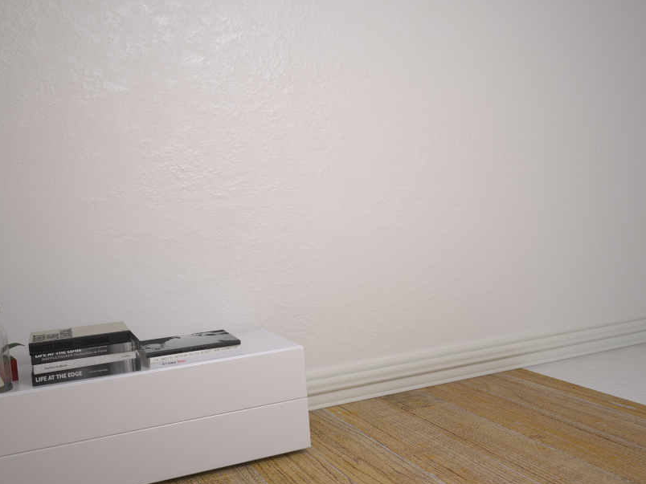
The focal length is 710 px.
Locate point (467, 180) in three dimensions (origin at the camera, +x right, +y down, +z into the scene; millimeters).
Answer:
(736, -311, 3612)

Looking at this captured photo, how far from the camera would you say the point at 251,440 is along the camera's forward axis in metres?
2.65

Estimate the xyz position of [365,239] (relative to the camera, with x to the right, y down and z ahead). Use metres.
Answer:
(0.21, -0.01, 3.40)

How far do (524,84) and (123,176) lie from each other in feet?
6.93

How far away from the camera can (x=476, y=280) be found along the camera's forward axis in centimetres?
365

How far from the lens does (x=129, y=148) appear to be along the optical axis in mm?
2962

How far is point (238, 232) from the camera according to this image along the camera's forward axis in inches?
124

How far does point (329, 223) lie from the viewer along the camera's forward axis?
3.32 metres

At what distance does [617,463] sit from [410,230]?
4.84ft

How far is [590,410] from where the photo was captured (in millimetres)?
2993

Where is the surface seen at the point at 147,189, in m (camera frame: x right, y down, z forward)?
(-0.73, -0.22, 2.99)

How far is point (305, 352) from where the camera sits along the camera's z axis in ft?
10.8

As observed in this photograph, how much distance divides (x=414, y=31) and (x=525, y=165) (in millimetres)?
929

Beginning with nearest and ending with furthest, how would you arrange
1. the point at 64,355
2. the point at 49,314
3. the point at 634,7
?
the point at 64,355 → the point at 49,314 → the point at 634,7

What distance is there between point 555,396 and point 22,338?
2.30 meters

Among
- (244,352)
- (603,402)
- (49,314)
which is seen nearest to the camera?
(244,352)

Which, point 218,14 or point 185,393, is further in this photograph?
point 218,14

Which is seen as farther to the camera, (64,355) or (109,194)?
(109,194)

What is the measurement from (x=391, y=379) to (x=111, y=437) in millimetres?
1452

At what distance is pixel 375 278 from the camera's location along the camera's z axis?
11.2 ft

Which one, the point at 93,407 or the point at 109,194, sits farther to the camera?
the point at 109,194

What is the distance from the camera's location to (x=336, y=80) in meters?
3.31

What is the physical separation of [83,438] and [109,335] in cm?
35
